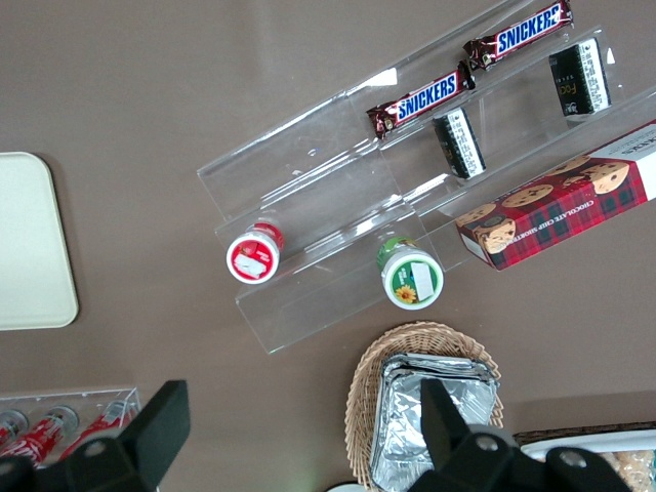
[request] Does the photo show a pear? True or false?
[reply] False
